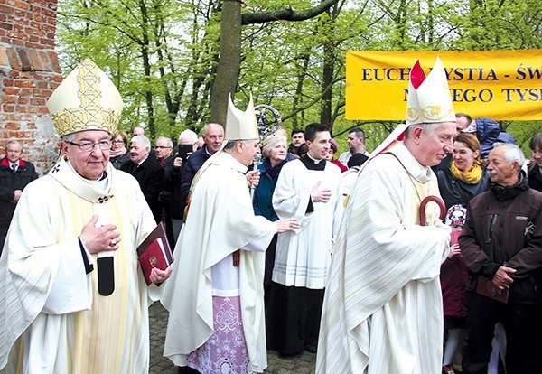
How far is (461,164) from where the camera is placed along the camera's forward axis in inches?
181

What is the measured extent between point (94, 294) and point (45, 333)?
294mm

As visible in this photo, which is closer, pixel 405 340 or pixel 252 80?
pixel 405 340

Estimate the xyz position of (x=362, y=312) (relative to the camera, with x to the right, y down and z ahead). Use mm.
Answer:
(521, 711, 2830)

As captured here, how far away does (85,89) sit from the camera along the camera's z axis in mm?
2729

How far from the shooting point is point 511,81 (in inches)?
258

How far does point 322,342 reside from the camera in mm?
3090

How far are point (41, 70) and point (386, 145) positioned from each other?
493 centimetres

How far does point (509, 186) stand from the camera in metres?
3.94

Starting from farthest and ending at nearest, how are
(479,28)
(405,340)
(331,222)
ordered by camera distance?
1. (479,28)
2. (331,222)
3. (405,340)

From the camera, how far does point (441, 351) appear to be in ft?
9.78

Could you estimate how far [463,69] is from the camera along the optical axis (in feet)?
21.9

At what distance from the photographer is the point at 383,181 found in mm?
2898

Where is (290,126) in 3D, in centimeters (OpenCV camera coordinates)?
(69, -216, 1761)

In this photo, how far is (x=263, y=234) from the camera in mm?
3938

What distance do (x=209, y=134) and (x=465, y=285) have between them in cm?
339

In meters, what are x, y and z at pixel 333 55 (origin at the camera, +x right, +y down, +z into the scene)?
(1.91, -4.00, 15.16)

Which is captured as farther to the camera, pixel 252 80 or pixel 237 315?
pixel 252 80

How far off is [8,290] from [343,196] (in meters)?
3.91

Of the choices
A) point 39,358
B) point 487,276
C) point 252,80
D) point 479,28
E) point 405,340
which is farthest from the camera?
point 252,80

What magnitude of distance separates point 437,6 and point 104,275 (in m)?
13.2

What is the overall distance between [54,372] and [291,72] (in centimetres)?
1401

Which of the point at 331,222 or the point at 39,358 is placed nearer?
the point at 39,358
